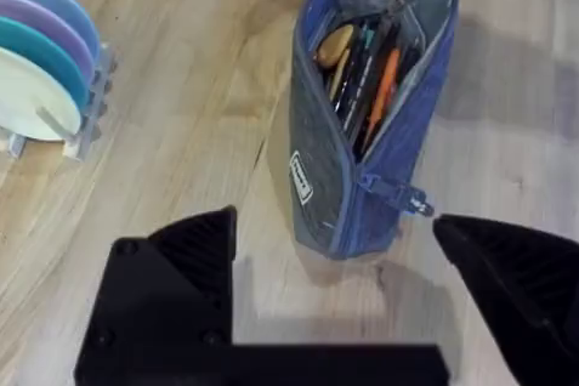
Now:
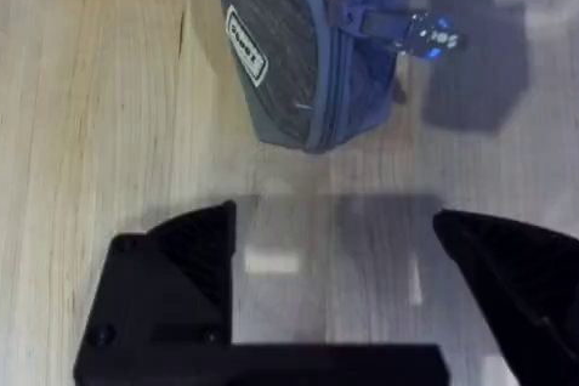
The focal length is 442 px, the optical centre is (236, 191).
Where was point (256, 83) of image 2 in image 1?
[302, 202]
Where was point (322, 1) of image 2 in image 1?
[350, 167]
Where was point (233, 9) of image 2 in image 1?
[298, 153]
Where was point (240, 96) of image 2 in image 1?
[289, 208]
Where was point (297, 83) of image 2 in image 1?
[329, 209]
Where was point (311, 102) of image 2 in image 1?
[334, 223]
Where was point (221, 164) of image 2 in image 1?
[265, 251]
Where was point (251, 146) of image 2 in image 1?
[290, 243]
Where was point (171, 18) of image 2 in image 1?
[253, 144]
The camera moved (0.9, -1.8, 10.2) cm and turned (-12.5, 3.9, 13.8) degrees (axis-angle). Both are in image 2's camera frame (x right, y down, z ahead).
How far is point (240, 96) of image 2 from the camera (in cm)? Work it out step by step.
Match in image 1: (289, 208)
Lens distortion: small
With the camera's turn undone = (289, 208) rotated by (12.5, -3.9, -13.8) degrees = (250, 102)
Shift in x = 250 − 240 = 10 px
Pixels from centre = 250 − 236 = 14 px
Depth = (focal length × move right − pixels from centre × move ahead) / shift = (442 × 0.9 − 14 × 10.2) / 10 = (397.8 − 142.8) / 10 = 255 / 10 = 25.5 cm
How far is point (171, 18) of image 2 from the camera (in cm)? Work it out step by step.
Match in image 1: (253, 144)
Lens distortion: small
With the camera's turn undone = (253, 144) rotated by (12.5, -3.9, -13.8) degrees = (199, 44)
Shift in x = 199 − 171 = 28 px
Pixels from centre = 199 − 236 = -37 px
Depth = (focal length × move right − pixels from centre × move ahead) / shift = (442 × 0.9 − (-37) × 10.2) / 28 = (397.8 − (-377.4)) / 28 = 775.2 / 28 = 27.7 cm
